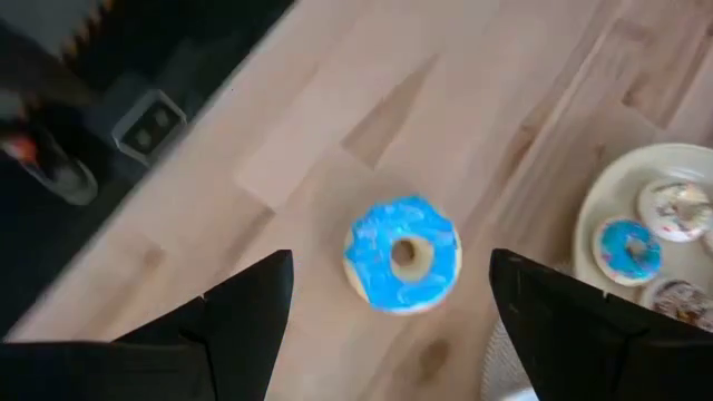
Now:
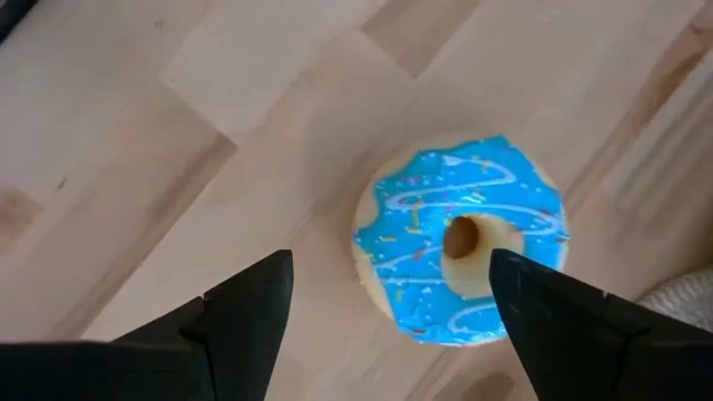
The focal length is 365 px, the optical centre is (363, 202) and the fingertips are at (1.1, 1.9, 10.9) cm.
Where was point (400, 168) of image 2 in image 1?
[364, 215]
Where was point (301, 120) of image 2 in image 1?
[310, 196]
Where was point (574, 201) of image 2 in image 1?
[471, 229]
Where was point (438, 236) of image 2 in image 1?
[387, 249]
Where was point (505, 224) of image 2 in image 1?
[423, 241]
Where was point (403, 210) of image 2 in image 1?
[367, 237]
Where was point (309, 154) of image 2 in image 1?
[315, 214]
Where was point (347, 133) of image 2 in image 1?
[336, 200]
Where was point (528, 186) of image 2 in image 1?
[432, 219]
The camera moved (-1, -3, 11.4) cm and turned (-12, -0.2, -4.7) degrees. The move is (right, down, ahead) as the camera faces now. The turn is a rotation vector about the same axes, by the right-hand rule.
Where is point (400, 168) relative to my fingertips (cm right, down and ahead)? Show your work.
Same point in image 1: (364, 215)
Lens distortion: small
Corrected for the turn = (364, 215) rotated by (12, 0.2, 4.7) degrees = (367, 138)
Shift in x = 367 − 400 = -33 px
Pixels from centre = 367 − 363 = 4 px
Depth = (focal length × move right − pixels from centre × move ahead) ÷ shift = (365 × (-1) − 4 × 11.4) ÷ (-33) = (-365 − 45.6) ÷ (-33) = -410.6 ÷ (-33) = 12.4 cm
Right of the camera = (x − centre x) × depth ÷ focal length = (400 − 363) × 12.4 ÷ 365 = 1.3 cm
Down from the camera = (y − centre y) × depth ÷ focal length = (168 − 202) × 12.4 ÷ 365 = -1.2 cm
Offset = (right, down, depth) − fingertips = (1.3, -1.2, 12.4) − (1.1, 1.9, 10.9) = (0.2, -3.1, 1.5) cm
If I closed now, would that point be between the fingertips? no
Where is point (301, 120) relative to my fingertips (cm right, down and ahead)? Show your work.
Same point in image 1: (310, 196)
Lens distortion: small
Corrected for the turn = (310, 196) rotated by (12, 0.2, 4.7) degrees = (314, 114)
Shift in x = 314 − 301 = 13 px
Pixels from centre = 314 − 363 = -49 px
Depth = (focal length × move right − pixels from centre × move ahead) ÷ shift = (365 × (-1) − (-49) × 11.4) ÷ 13 = (-365 − (-558.6)) ÷ 13 = 193.6 ÷ 13 = 14.9 cm
Right of the camera = (x − centre x) × depth ÷ focal length = (301 − 363) × 14.9 ÷ 365 = -2.5 cm
Down from the camera = (y − centre y) × depth ÷ focal length = (120 − 202) × 14.9 ÷ 365 = -3.3 cm
Offset = (right, down, depth) − fingertips = (-2.5, -3.3, 14.9) − (1.1, 1.9, 10.9) = (-3.6, -5.2, 4.0) cm
If I closed now, would that point be between the fingertips? no
